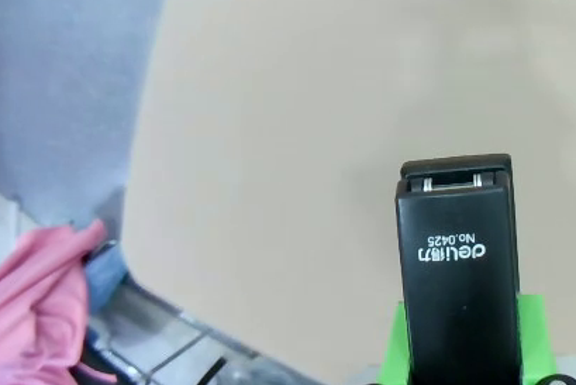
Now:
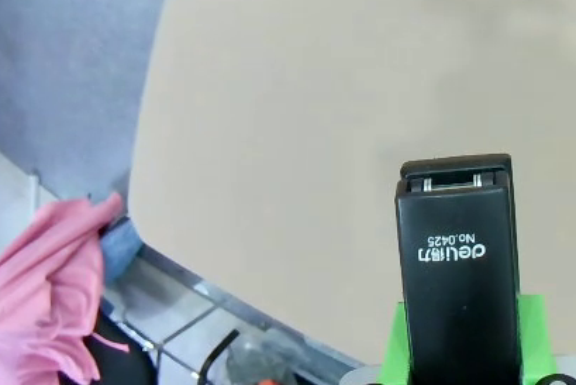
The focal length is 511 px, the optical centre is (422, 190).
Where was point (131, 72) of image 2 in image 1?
[112, 96]
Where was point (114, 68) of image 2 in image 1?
[95, 92]
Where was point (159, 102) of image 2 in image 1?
[154, 139]
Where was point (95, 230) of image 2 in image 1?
[78, 258]
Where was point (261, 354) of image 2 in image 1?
[250, 383]
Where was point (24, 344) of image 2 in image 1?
[9, 375]
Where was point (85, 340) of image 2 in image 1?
[71, 370]
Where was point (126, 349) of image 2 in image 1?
[113, 379]
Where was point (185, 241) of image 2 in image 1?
[184, 287]
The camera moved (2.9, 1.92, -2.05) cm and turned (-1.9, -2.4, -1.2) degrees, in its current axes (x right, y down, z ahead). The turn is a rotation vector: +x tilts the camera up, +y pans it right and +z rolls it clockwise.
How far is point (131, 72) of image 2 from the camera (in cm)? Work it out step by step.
In image 1: (112, 96)
Lens distortion: too large to triangulate
Depth by eye ≈ 144.8 cm
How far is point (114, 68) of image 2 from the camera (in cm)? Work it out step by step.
In image 1: (95, 92)
Lens distortion: too large to triangulate
Depth by eye ≈ 145.8 cm
